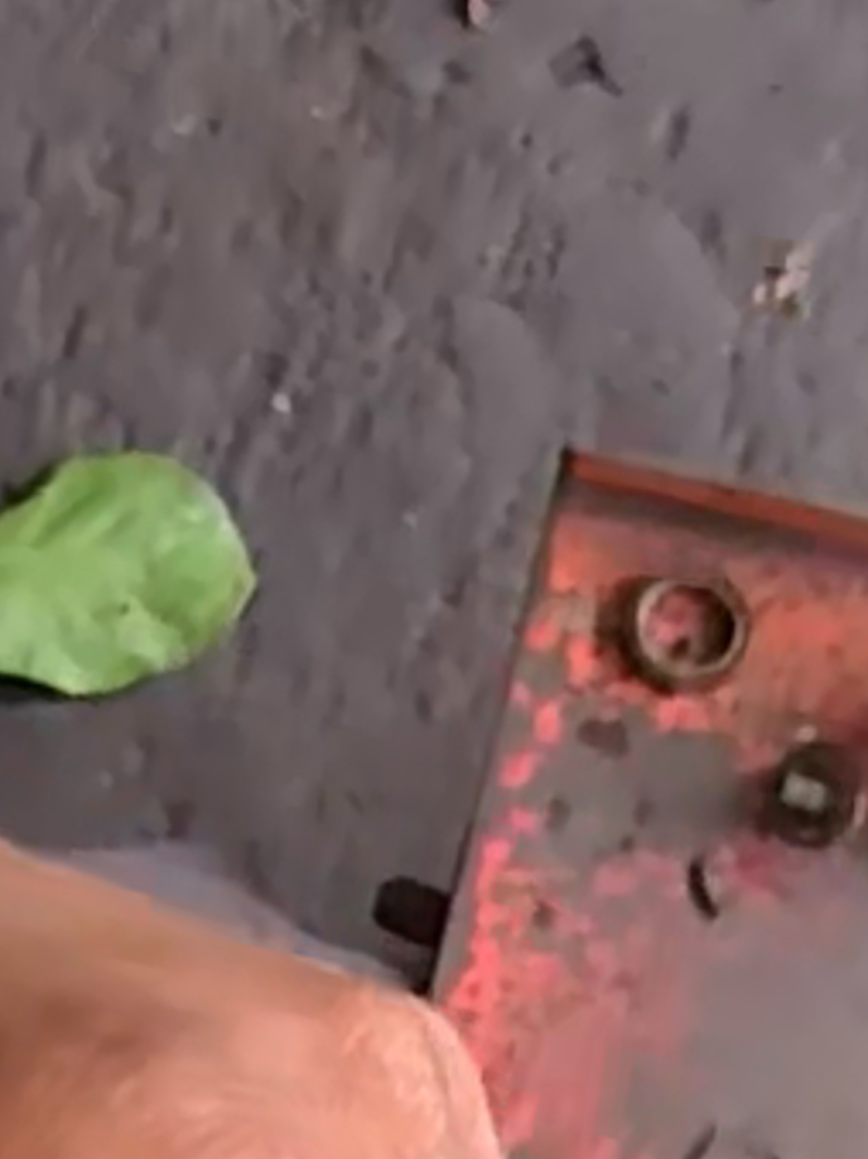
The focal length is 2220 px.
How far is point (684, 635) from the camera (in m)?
0.466
